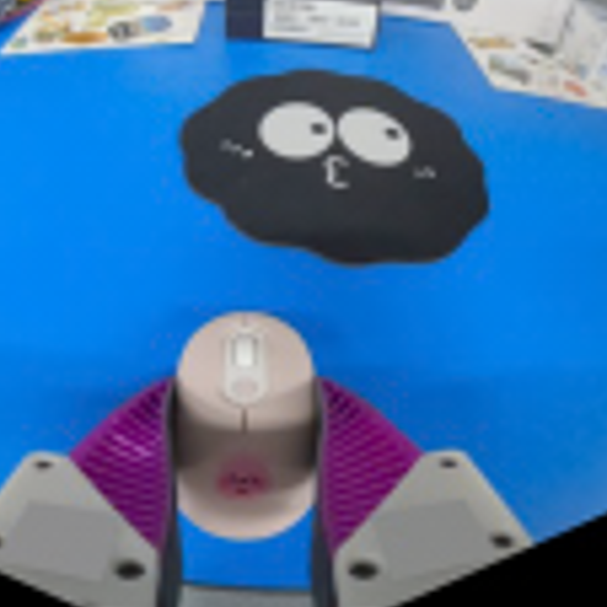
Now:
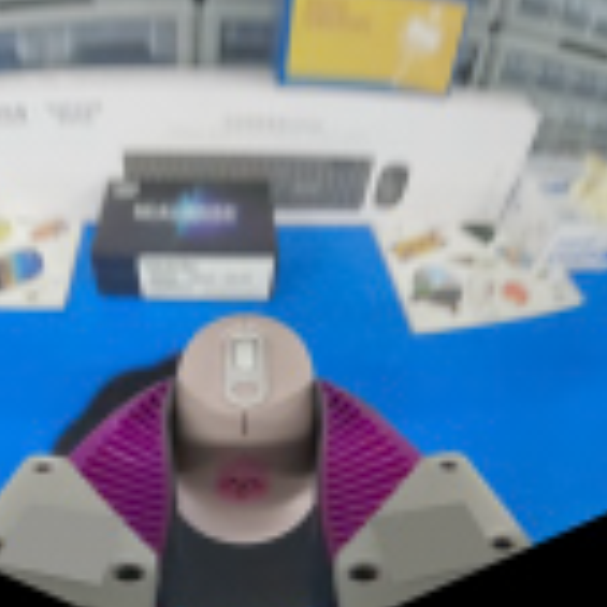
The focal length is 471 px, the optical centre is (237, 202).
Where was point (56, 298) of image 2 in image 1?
[186, 37]
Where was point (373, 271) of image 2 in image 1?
[456, 49]
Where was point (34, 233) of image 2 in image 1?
[161, 8]
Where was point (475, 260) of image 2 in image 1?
[539, 62]
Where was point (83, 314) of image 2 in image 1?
[209, 53]
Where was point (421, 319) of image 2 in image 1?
[498, 80]
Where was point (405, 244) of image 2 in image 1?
[480, 40]
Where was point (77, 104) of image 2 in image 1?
out of view
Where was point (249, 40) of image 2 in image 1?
out of view
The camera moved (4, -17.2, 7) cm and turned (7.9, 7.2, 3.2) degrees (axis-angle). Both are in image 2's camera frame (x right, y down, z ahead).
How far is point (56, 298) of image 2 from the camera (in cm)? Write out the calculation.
Match in image 1: (186, 37)
Lens distortion: too large to triangulate
Depth by eye ≈ 37.2 cm
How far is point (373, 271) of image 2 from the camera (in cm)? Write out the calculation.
Match in image 1: (456, 49)
Lens distortion: too large to triangulate
Depth by eye ≈ 41.5 cm
